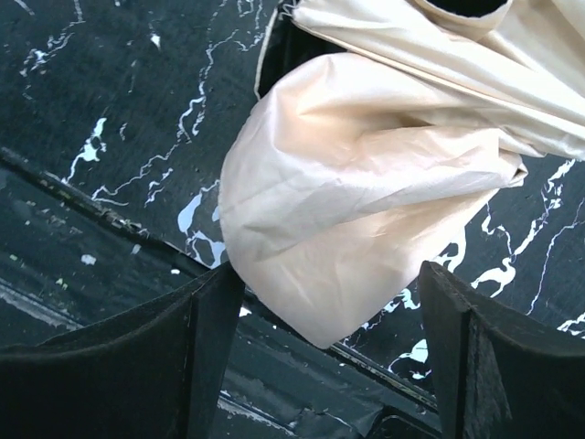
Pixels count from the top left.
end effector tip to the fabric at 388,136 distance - 0.05m
